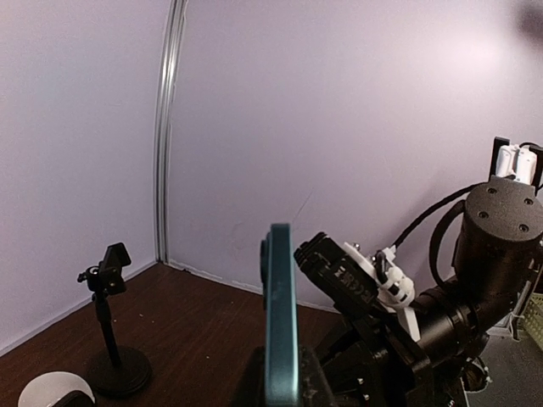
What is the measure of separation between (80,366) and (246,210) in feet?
1.71

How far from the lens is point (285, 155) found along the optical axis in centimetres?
66.3

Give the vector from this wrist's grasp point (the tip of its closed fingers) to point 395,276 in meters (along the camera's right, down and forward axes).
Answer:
(0.064, -0.017, 0.053)

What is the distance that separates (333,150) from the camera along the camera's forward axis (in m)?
0.62

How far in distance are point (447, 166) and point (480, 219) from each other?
493 mm

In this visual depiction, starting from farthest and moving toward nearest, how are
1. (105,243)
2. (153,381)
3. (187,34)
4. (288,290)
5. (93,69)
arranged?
(187,34) → (105,243) → (93,69) → (153,381) → (288,290)

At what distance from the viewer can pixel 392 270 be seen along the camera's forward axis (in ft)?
0.48

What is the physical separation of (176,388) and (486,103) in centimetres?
81.7

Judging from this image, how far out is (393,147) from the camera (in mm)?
581

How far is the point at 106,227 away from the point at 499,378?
36.85 inches

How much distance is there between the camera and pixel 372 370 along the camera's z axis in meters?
0.15

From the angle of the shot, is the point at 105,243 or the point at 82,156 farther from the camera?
the point at 105,243

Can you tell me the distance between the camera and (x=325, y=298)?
67.4 cm

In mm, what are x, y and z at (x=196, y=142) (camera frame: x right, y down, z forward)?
(-220, -188, 729)

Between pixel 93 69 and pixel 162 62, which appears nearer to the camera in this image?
pixel 93 69

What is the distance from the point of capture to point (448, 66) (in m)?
0.50

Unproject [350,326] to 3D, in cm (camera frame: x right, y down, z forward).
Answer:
(5.2, 8.3, 19.1)

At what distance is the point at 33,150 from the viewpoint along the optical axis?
391 millimetres

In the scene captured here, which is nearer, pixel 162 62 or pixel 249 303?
pixel 249 303

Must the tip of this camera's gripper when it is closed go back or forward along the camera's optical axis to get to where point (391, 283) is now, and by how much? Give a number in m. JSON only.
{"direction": "forward", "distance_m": 0.053}

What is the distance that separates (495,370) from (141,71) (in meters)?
1.08

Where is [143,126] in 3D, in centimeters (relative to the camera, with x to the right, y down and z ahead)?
(-35.9, -22.7, 67.9)

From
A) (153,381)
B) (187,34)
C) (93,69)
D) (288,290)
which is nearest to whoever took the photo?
(288,290)

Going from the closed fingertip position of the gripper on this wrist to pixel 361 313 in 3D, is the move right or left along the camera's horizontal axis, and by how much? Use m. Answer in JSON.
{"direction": "right", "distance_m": 0.048}

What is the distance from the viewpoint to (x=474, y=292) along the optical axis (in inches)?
6.38

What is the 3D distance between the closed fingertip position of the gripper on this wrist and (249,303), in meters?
0.57

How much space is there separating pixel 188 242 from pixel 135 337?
371 mm
